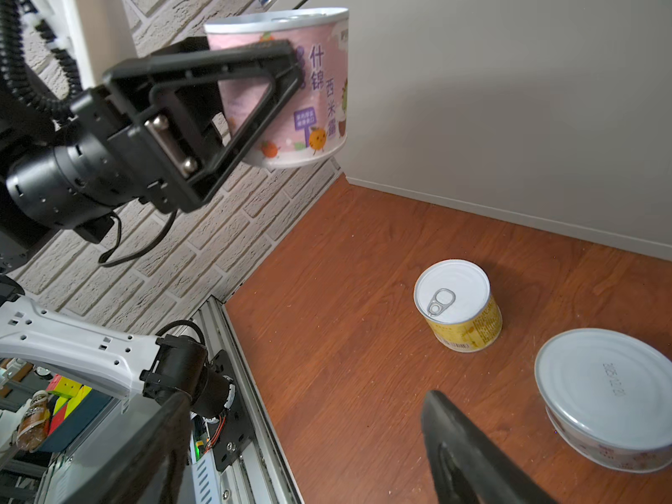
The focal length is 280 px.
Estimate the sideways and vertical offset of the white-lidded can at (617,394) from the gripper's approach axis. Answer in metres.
Right 0.21 m; down 0.08 m.
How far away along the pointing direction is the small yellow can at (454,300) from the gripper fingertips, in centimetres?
Approx. 18 cm.
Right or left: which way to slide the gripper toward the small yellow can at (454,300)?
Right.
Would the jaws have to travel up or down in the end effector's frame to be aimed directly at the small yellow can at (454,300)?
Down.
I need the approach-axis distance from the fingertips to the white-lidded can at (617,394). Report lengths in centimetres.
Approx. 6 cm.
